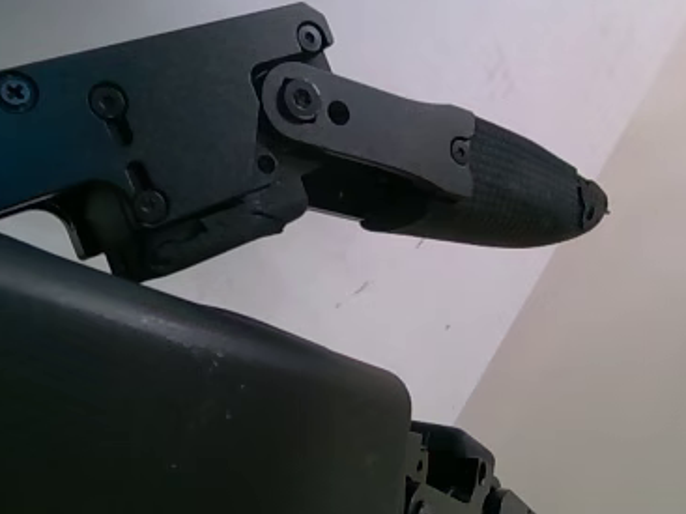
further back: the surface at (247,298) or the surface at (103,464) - The surface at (247,298)
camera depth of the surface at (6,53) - 0.216 m
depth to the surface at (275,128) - 0.087 m
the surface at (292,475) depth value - 0.075 m
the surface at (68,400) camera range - 0.061 m
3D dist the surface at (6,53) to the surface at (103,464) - 0.190 m
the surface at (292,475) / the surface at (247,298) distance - 0.288 m
